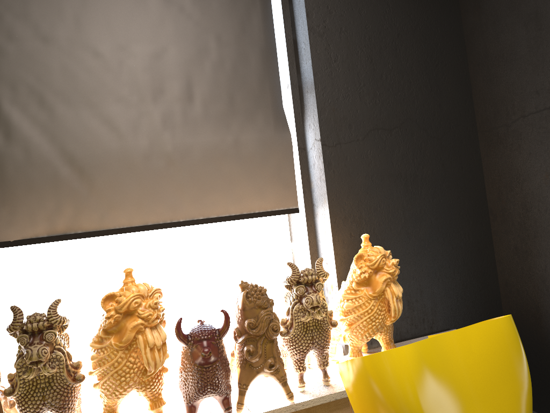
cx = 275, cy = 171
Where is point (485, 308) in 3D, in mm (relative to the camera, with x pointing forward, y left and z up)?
(2898, -1283, -834)

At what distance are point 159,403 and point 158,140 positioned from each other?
1284mm

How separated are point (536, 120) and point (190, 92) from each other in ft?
6.28

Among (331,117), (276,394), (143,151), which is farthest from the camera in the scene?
(331,117)

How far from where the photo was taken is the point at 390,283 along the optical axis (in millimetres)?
2126

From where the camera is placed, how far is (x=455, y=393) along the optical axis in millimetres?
1512

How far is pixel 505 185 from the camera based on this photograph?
2847mm

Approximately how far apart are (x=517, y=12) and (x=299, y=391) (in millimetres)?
2323

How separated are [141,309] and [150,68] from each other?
4.43 feet

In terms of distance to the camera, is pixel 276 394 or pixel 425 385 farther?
pixel 276 394

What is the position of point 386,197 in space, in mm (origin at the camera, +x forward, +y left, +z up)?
(2740, -643, -144)

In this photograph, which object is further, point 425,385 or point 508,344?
point 508,344

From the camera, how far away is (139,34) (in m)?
2.57

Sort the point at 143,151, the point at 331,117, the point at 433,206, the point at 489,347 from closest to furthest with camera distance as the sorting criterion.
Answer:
the point at 489,347
the point at 143,151
the point at 331,117
the point at 433,206

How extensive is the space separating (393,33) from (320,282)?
1628 millimetres

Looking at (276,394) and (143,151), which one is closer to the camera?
(276,394)

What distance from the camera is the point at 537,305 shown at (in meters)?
2.70

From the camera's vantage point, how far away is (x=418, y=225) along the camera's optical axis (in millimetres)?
2796

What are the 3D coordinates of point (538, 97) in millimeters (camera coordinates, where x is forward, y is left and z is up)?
(2590, -1436, 408)

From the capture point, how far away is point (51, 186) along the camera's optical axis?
2328 millimetres

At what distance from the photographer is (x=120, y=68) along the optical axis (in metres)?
2.52

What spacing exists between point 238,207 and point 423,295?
1192mm

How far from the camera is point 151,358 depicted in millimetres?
1747
